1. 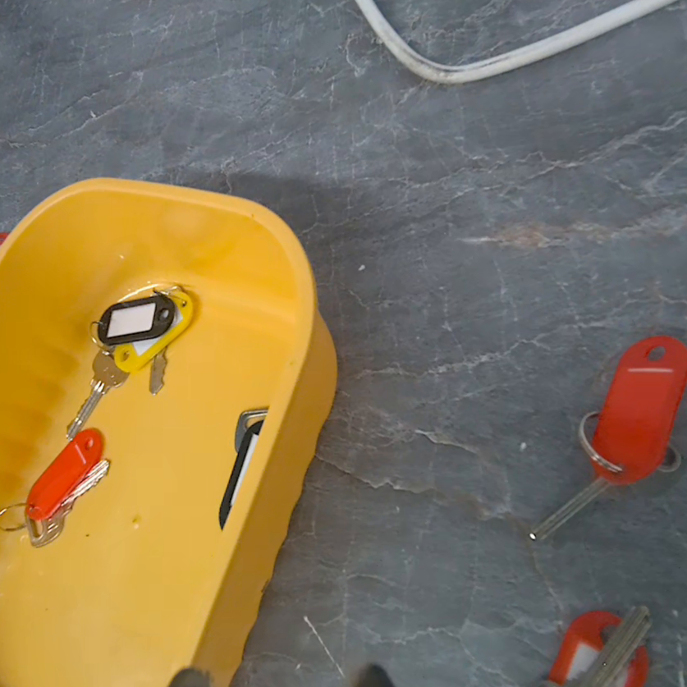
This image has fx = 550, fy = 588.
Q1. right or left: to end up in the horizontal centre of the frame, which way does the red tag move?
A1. left

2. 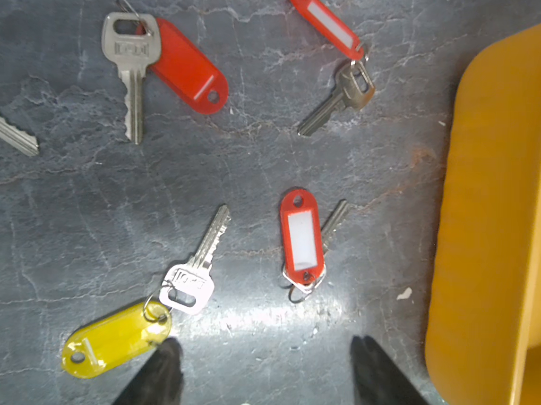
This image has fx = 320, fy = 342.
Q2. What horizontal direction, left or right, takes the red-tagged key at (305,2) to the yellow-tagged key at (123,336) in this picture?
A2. left

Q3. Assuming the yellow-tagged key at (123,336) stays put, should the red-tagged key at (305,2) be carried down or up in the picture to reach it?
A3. down

